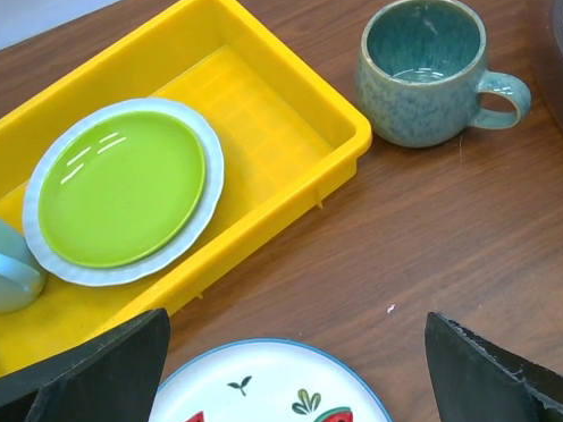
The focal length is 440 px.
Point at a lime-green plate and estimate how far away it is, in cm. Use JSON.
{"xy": [122, 190], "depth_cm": 37.7}
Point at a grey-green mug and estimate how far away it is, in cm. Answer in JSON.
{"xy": [431, 90], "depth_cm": 31.6}
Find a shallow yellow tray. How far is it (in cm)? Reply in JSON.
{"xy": [293, 137], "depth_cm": 41.2}
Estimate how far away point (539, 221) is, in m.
0.353
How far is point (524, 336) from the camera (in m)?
0.323
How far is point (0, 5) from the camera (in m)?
0.509
